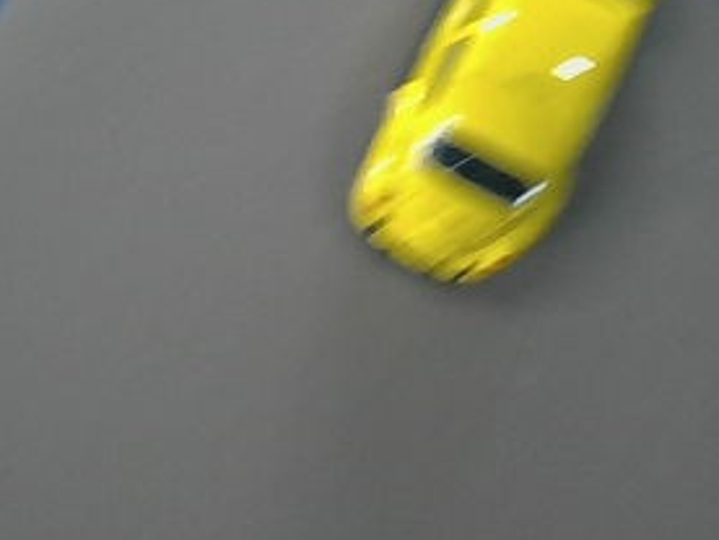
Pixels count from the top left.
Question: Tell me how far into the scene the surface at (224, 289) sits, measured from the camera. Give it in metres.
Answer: Maybe 0.31 m.

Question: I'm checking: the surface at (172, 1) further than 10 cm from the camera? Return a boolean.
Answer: True

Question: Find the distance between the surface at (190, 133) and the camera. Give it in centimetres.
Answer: Depth: 31 cm.

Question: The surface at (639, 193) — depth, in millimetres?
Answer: 334 mm.

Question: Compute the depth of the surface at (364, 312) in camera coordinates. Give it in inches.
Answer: It's about 13 in away.

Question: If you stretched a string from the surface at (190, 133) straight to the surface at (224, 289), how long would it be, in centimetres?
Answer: The distance is about 4 cm.

